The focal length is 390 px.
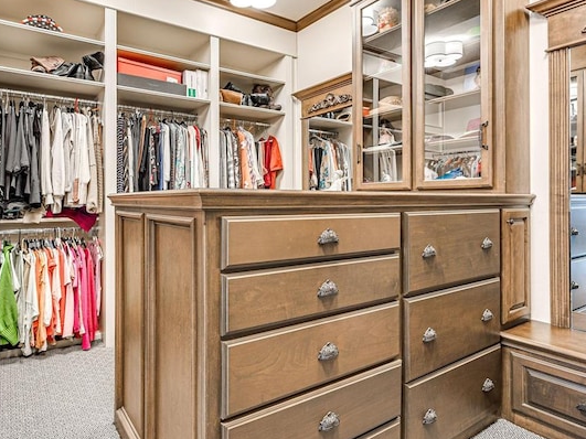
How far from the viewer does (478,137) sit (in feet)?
6.67

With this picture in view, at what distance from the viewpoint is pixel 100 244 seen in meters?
2.92

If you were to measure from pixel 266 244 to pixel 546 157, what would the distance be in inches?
67.9

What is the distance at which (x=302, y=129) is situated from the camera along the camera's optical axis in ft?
12.4

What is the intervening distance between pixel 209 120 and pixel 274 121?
812 millimetres

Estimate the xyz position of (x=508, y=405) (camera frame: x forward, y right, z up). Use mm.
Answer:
(1835, 996, -858)

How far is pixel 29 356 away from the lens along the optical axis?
269 cm

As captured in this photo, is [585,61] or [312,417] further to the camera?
[585,61]

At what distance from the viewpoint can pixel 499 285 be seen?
1836mm

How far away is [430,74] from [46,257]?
2.70 meters

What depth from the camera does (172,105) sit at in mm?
3419

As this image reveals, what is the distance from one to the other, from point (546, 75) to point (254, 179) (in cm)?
236

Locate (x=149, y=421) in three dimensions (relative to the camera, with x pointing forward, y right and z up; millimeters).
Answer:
(1333, -469, -661)

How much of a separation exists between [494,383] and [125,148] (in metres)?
2.78

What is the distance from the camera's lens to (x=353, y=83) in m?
2.76

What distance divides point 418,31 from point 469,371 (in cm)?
185

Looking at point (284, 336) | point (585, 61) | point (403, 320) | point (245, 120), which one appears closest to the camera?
point (284, 336)

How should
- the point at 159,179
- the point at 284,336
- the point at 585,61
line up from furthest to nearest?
the point at 159,179 > the point at 585,61 > the point at 284,336

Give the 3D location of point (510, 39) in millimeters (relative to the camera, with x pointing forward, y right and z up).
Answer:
(1945, 1110, 922)

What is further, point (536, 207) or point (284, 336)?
point (536, 207)

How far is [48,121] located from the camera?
2682 mm

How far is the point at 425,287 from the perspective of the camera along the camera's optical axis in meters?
1.49

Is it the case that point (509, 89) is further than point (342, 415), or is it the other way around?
point (509, 89)
